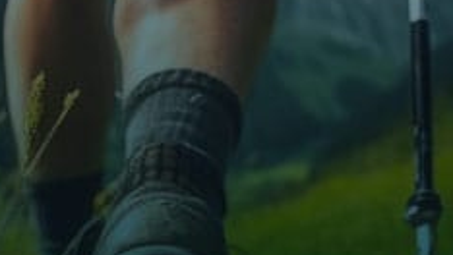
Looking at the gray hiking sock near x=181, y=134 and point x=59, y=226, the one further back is point x=59, y=226.
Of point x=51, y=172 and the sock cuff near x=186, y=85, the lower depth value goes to the sock cuff near x=186, y=85.
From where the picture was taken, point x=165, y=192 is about 111 centimetres away.
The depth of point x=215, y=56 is 115 centimetres.
